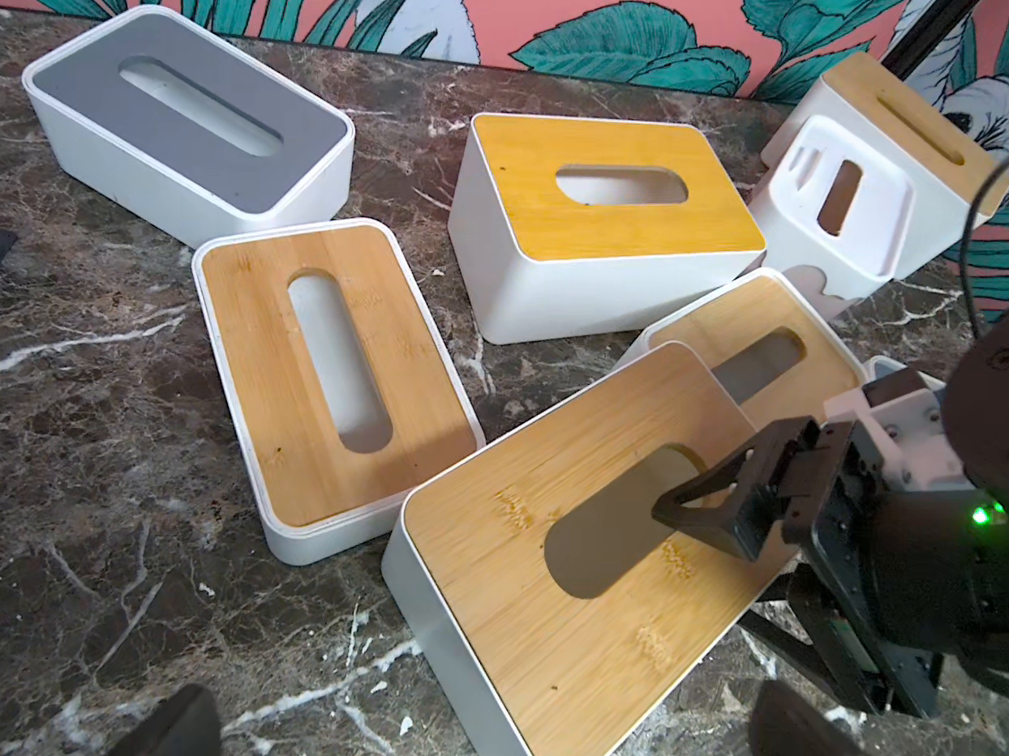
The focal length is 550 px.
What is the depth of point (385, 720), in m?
0.289
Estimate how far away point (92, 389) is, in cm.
32.4
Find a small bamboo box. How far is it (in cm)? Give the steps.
Pixel: (349, 404)
Edge pixels: (231, 410), (445, 348)
Span in pixels = √((445 − 231)² + (410 − 348)²) = 223 px
Real span ≈ 12.2 cm
Distance from the camera = focal length × real span / span in pixels = 550 × 12.2 / 223 = 30.1 cm
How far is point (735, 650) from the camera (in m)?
0.359
